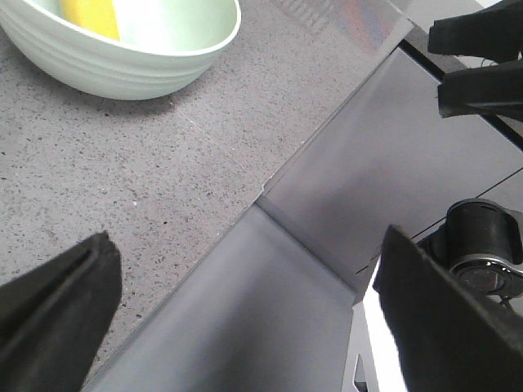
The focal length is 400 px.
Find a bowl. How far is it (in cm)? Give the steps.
Position in the image: (123, 56)
Endpoints: (20, 50), (221, 50)
Size in pixels = 221 - 20 = 201 px
Real size ~ 13.9 cm
Depth = focal length * real size / size in pixels = 400 * 13.9 / 201 = 27.7 cm
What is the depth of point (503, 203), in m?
0.989
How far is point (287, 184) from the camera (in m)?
1.298
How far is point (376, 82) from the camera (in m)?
0.971
